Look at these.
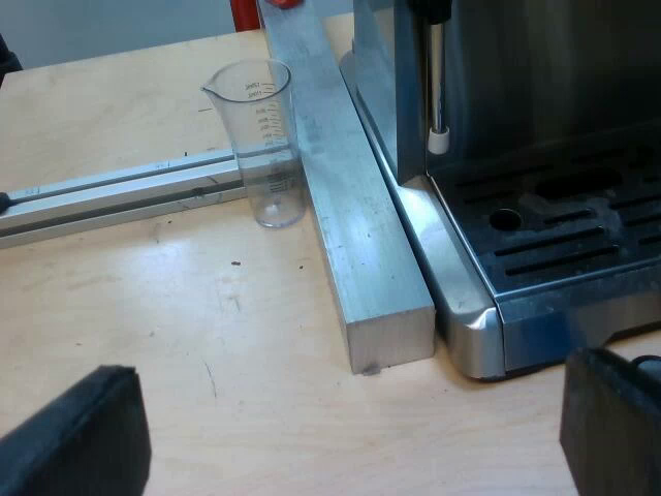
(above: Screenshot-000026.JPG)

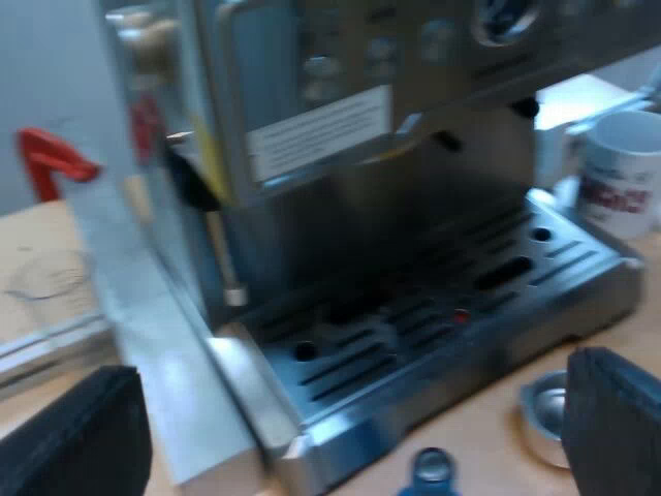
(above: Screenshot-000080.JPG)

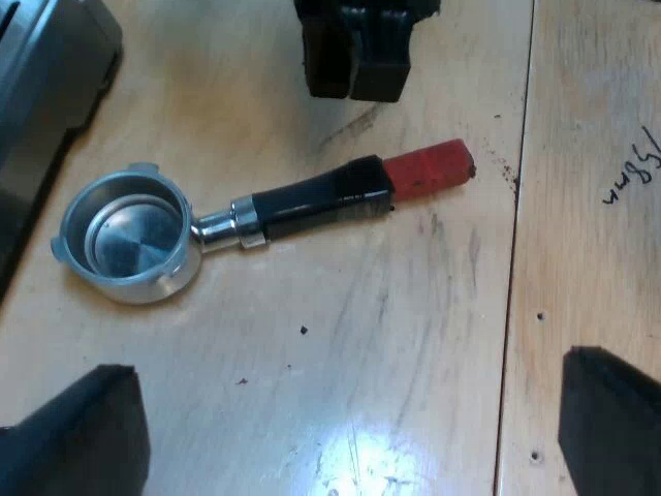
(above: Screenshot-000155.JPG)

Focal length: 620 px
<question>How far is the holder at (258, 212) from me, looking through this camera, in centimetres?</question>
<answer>31.5 centimeters</answer>
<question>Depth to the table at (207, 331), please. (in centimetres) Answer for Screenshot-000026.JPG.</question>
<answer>40.9 centimeters</answer>
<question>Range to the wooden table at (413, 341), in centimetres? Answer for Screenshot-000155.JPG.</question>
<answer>31.2 centimeters</answer>
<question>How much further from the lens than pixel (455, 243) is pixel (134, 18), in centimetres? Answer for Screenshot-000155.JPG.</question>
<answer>6.2 centimeters</answer>
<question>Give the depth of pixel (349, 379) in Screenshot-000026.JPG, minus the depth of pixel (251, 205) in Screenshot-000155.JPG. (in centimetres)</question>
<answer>5.9 centimeters</answer>
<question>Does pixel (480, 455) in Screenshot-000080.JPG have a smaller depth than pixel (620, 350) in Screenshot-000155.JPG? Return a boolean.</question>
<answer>false</answer>
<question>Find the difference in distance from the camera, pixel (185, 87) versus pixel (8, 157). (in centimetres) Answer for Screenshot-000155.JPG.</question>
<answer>8.6 centimeters</answer>
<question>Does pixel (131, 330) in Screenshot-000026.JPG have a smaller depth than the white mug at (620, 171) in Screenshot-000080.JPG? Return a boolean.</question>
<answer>true</answer>
